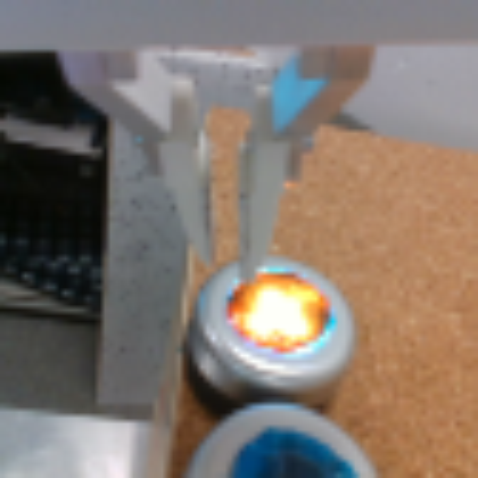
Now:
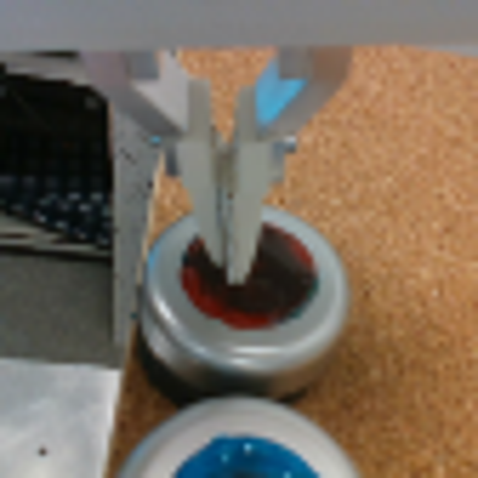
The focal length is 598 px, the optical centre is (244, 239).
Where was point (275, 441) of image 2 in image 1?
[308, 435]
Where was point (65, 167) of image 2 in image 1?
[56, 230]
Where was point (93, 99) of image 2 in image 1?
[89, 167]
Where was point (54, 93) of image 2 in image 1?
[51, 161]
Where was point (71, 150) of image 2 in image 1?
[62, 214]
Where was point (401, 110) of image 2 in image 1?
[388, 188]
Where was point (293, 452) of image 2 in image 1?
[321, 443]
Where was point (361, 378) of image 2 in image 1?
[364, 402]
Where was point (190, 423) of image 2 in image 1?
[244, 421]
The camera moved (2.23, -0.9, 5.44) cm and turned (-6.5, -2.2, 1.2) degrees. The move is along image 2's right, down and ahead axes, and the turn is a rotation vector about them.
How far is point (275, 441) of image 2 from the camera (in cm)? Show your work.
Same point in image 1: (308, 435)
Lens distortion: small
With the camera's turn undone = (308, 435) rotated by (6.5, 2.2, -1.2) degrees = (332, 361)
Parallax in y = 361 - 441 = -80 px
Pixels from centre = 361 - 239 = 122 px
Depth = (focal length * move down - pixels from centre * move ahead) / parallax = (598 * (-0.9) - 122 * 5.44) / (-80) = (-538.2 - 663.68) / (-80) = -1201.88 / (-80) = 15.0 cm
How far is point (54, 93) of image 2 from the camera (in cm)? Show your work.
Same point in image 1: (51, 161)
Lens distortion: small
With the camera's turn undone = (51, 161) rotated by (6.5, 2.2, -1.2) degrees = (70, 96)
Parallax in x = 70 - 54 = 16 px
Pixels from centre = 70 - 244 = -174 px
Depth = (focal length * move right - pixels from centre * move ahead) / parallax = (598 * 2.23 - (-174) * 5.44) / 16 = (1333.54 - (-946.56)) / 16 = 2280.1 / 16 = 142.5 cm
